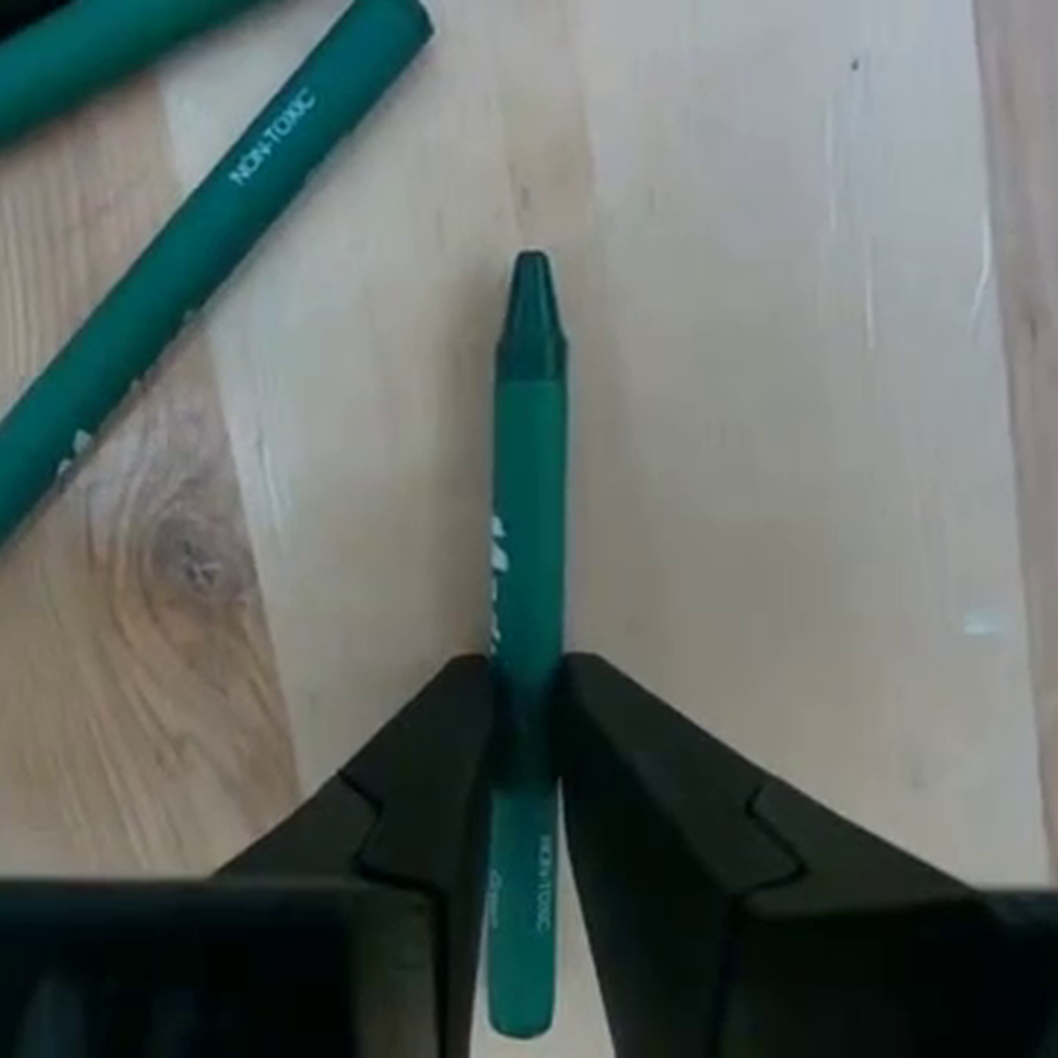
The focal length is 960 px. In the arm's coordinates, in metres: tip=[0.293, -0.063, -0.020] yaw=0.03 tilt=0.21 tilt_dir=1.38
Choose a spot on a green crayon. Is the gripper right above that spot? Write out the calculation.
Green crayon: pixel (157, 307)
Going straight down, the gripper lands at: (530, 704)
Offset right in the picture ≈ -0.039 m
Offset up in the picture ≈ 0.044 m
Picture right, in the arm's axes = (cos(yaw), sin(yaw)) = (cos(0.03), sin(0.03)) = (1.000, 0.030)
Picture up, in the arm's axes = (-sin(yaw), cos(yaw)) = (-0.030, 1.000)
Move = offset right · picture right + offset up · picture up = -0.039 · (1.000, 0.030) + 0.044 · (-0.030, 1.000) = (-0.040, 0.043) m
New position = tip + move = (0.293, -0.063) + (-0.040, 0.043) = (0.253, -0.020) m
Length of the move = √((-0.040)² + 0.043²) = 0.059 m
Lined up (within 0.02 m)? 0.059 ≥ 0.02, so no
